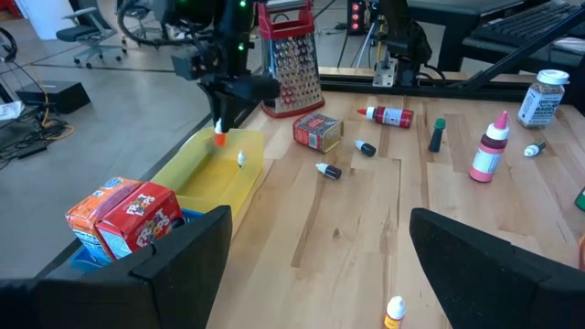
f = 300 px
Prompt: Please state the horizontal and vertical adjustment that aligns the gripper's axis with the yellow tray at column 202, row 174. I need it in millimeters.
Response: 164 millimeters left and 120 millimeters down.

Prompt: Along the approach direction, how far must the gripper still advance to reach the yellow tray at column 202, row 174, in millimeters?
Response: 358 millimeters.

